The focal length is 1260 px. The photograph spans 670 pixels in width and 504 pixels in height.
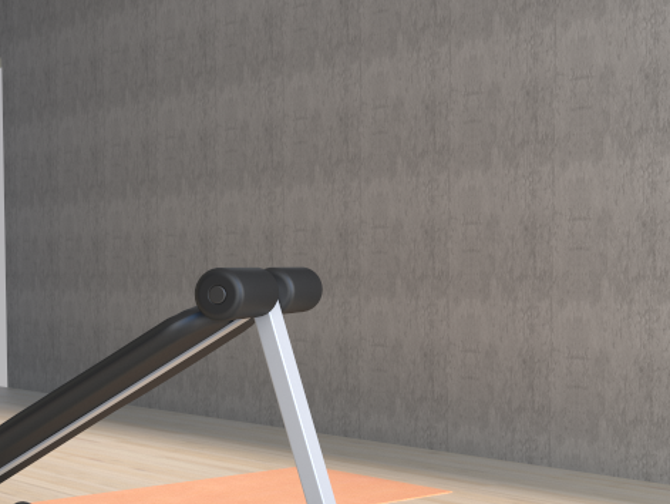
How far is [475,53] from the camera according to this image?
5.04 metres

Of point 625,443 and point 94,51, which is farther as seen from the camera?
point 94,51

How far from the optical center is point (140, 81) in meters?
6.69

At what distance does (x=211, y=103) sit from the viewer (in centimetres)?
624

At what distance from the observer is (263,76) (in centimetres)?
596

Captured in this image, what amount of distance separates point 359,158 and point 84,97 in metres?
2.25

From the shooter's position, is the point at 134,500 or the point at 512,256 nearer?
the point at 134,500

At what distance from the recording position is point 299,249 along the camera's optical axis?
5768 mm

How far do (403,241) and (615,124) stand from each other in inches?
42.4

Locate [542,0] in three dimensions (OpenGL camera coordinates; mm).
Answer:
(750, 910, -4811)

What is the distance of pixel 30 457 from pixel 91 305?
4.79 meters

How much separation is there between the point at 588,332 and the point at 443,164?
0.95 m

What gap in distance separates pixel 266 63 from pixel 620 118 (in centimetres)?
195

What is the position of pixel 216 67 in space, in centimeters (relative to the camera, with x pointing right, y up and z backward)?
(-58, 89, -621)

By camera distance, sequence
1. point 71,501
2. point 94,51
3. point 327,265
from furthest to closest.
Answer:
point 94,51
point 327,265
point 71,501

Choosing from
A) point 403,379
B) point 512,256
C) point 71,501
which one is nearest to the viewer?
point 71,501

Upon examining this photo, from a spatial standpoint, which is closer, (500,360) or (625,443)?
(625,443)

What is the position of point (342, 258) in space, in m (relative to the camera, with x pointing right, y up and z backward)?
(0.03, -0.03, -5.56)

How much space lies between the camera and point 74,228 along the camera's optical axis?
717 centimetres

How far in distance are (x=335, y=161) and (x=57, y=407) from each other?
3651 millimetres

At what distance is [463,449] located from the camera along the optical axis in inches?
199

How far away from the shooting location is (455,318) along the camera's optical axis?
5088 millimetres

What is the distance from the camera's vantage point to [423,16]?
17.2ft
